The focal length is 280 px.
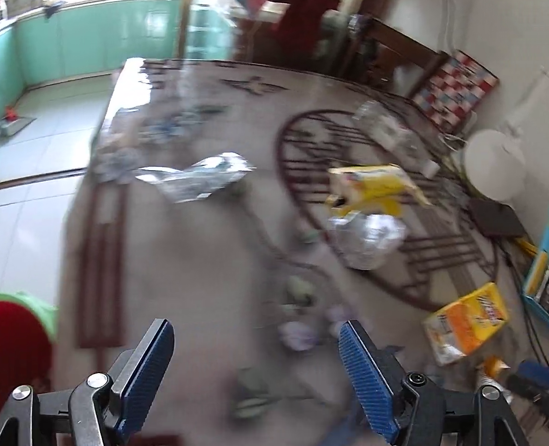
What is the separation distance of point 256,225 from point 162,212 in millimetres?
96

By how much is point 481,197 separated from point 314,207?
43.2cm

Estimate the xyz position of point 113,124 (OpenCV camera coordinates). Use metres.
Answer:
(-0.226, -0.146, 0.341)

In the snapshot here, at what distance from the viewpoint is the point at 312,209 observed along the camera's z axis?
1.061ft

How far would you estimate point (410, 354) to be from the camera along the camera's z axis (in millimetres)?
235

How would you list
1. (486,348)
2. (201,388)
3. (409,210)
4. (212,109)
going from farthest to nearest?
(212,109), (409,210), (486,348), (201,388)

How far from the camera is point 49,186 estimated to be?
3.601ft

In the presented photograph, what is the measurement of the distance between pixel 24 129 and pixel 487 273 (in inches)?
94.57

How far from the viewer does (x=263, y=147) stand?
0.377 meters

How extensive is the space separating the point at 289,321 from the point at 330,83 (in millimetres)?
609

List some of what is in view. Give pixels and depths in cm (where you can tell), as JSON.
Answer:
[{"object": "crumpled clear bag", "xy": [368, 237]}, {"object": "orange-yellow box", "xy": [467, 322], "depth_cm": 23.1}, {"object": "silver foil wrapper", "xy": [194, 175], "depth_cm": 29.1}, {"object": "yellow carton", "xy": [375, 185], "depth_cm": 30.6}, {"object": "white round lamp", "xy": [495, 169]}, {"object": "dark flat box", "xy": [495, 218], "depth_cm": 43.5}]

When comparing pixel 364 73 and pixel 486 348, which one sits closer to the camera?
pixel 486 348

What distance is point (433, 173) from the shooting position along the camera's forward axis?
1.477 feet

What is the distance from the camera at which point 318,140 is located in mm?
429

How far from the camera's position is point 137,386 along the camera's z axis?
0.067 metres

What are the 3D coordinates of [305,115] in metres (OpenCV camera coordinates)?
(0.057, -0.192, 0.477)

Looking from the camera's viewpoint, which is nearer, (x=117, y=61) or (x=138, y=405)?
(x=138, y=405)

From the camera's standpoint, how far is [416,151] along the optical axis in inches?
17.69
